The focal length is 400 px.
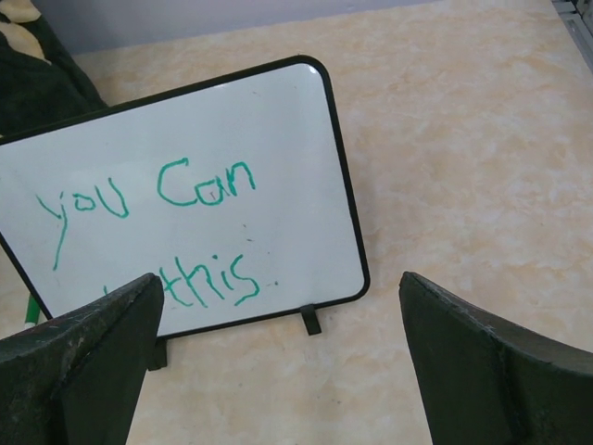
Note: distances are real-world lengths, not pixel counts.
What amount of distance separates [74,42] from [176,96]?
54.1 cm

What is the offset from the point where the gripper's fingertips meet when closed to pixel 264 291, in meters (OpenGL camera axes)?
(-0.023, -0.040, -0.207)

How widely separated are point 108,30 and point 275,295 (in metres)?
0.578

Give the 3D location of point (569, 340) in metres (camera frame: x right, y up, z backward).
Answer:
(0.239, -0.104, -0.349)

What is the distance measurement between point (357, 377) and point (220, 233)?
17.8 centimetres

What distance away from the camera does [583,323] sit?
13.95 inches

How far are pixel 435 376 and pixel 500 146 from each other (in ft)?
1.388

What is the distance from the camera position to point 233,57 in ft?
2.029

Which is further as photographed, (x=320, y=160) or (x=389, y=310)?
(x=389, y=310)

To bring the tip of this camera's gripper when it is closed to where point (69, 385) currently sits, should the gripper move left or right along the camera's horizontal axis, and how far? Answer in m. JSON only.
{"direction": "left", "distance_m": 0.041}

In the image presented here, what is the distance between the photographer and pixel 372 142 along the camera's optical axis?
1.618 ft

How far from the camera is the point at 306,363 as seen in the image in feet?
1.218

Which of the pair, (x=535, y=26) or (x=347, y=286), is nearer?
(x=347, y=286)

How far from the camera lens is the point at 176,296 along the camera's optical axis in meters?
0.358

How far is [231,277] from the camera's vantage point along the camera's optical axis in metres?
0.350

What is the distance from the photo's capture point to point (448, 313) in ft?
0.342

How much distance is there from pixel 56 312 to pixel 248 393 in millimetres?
192

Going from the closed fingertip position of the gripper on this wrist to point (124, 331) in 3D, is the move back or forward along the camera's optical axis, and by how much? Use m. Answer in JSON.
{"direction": "back", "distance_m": 0.040}

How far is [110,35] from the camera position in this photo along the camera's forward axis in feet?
2.211

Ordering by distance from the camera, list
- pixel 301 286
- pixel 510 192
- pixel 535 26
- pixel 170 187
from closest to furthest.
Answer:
pixel 170 187 < pixel 301 286 < pixel 510 192 < pixel 535 26

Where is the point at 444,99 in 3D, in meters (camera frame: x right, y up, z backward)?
(0.188, 0.156, -0.511)

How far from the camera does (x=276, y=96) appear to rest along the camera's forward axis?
0.947ft

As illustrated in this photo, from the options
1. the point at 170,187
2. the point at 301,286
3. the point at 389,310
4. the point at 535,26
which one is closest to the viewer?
the point at 170,187

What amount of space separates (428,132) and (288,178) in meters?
0.252

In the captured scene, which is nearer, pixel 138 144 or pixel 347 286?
pixel 138 144

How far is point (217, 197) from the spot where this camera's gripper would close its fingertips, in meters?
0.185

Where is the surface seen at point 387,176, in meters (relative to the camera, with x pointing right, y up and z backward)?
(0.105, 0.053, -0.464)
